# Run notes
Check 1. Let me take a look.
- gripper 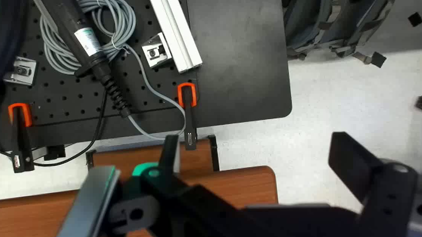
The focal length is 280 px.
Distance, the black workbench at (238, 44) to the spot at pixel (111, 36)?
about 21.2 cm
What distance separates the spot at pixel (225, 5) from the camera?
about 46.0 cm
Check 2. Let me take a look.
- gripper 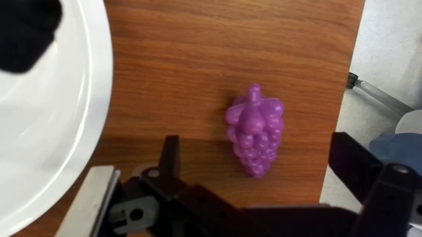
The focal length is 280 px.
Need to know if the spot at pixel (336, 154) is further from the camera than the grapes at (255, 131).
no
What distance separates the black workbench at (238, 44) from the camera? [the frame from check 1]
about 46.6 cm
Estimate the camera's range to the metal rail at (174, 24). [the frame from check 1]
about 42.7 cm
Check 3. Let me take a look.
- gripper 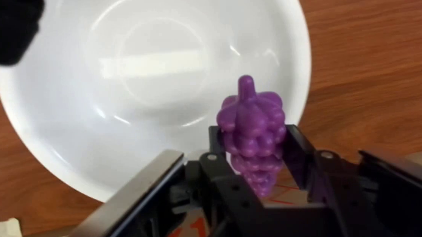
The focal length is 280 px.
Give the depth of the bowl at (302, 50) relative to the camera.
about 19.0 cm
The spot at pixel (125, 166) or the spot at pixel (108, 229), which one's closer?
the spot at pixel (108, 229)
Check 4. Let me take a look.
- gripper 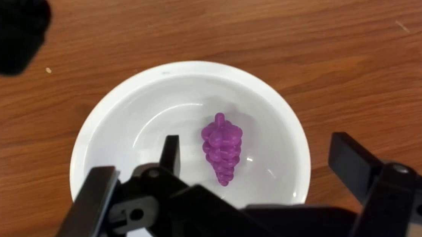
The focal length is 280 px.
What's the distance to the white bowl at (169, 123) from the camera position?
about 29.1 cm
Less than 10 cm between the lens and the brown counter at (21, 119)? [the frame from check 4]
no
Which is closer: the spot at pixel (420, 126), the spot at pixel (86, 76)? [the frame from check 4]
the spot at pixel (86, 76)
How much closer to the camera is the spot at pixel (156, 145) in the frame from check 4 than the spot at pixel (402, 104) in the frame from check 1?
93.9 cm
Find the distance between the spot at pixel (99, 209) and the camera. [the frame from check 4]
about 9.3 cm
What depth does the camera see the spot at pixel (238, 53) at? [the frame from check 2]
about 21.0 cm
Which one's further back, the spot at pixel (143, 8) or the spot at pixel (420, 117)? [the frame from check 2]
the spot at pixel (420, 117)
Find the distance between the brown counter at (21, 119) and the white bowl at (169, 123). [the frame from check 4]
about 14.9 cm
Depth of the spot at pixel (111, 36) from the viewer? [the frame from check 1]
about 45.5 cm
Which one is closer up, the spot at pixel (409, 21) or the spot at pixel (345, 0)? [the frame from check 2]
the spot at pixel (345, 0)
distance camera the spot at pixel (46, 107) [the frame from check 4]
about 28.0 cm
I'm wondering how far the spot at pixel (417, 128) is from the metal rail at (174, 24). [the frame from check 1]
about 128.4 cm
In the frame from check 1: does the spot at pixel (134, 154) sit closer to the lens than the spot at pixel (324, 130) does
yes
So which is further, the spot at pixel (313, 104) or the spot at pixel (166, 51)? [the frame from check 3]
the spot at pixel (313, 104)
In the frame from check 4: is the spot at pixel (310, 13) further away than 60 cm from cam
no
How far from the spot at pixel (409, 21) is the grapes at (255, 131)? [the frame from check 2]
about 119.6 cm
